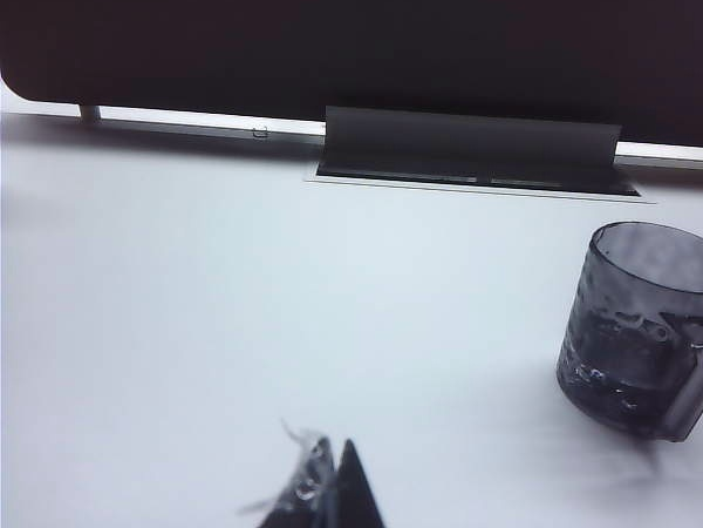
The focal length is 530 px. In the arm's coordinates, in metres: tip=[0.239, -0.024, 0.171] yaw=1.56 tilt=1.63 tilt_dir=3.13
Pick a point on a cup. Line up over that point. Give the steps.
Cup: at (650, 327)
Spot straight below the gripper: below the picture
Offset right in the picture ≈ 0.144 m
Offset up in the picture ≈ 0.160 m
Picture right, in the arm's axes = (cos(yaw), sin(yaw)) = (cos(1.56), sin(1.56)) = (0.011, 1.000)
Picture up, in the arm's axes = (-sin(yaw), cos(yaw)) = (-1.000, 0.011)
Move = offset right * picture right + offset up * picture up = 0.144 * (0.011, 1.000) + 0.160 * (-1.000, 0.011) = (-0.158, 0.146) m
Target = tip + move = (0.239, -0.024) + (-0.158, 0.146) = (0.081, 0.122) m
Length of the move = sqrt((-0.158)^2 + 0.146^2) = 0.215 m
Already lined up (within 0.02 m)? 0.215 >= 0.02, so no
